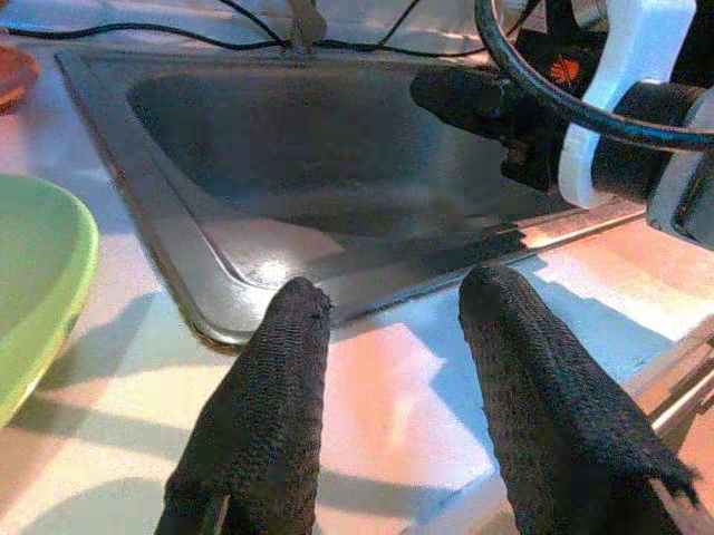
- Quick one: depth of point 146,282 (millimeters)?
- about 158 mm
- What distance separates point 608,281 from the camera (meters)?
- about 0.204 m
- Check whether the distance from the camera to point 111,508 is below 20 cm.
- yep
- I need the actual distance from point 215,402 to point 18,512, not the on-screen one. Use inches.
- about 2.7 in
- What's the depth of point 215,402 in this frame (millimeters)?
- about 65 mm
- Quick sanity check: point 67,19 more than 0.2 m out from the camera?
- yep
